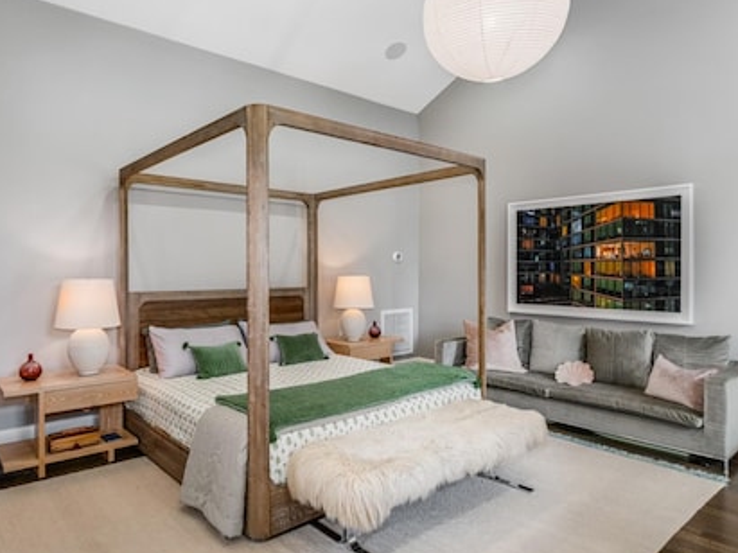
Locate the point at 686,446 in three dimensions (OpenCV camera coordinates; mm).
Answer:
(2086, 1120, 3641)

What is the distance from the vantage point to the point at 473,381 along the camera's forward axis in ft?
12.5

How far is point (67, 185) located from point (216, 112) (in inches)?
56.3

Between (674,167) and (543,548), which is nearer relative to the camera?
(543,548)

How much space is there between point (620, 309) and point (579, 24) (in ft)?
8.68

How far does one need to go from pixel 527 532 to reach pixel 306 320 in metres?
2.97

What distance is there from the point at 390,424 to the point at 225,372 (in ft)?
4.72

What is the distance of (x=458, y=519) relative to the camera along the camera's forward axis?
2.79m

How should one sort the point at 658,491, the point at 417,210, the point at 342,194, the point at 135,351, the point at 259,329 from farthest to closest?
1. the point at 417,210
2. the point at 342,194
3. the point at 135,351
4. the point at 658,491
5. the point at 259,329

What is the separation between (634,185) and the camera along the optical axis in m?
4.71

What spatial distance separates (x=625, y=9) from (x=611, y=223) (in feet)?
6.07

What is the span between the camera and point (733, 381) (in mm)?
3573

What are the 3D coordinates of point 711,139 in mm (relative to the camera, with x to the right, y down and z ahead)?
(2664, -1074, 4300)

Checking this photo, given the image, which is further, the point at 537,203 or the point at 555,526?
the point at 537,203

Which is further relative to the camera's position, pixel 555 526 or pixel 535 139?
pixel 535 139

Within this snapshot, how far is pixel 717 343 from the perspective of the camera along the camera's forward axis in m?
4.09

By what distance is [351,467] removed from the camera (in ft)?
7.72

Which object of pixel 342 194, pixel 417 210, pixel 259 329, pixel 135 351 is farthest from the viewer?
pixel 417 210

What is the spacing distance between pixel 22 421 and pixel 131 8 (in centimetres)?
316

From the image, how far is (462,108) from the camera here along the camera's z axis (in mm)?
5969

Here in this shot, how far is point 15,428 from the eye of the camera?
3.60m

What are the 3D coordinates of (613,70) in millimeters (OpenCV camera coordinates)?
(2147, -1820, 4814)

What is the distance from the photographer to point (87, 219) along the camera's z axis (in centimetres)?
389
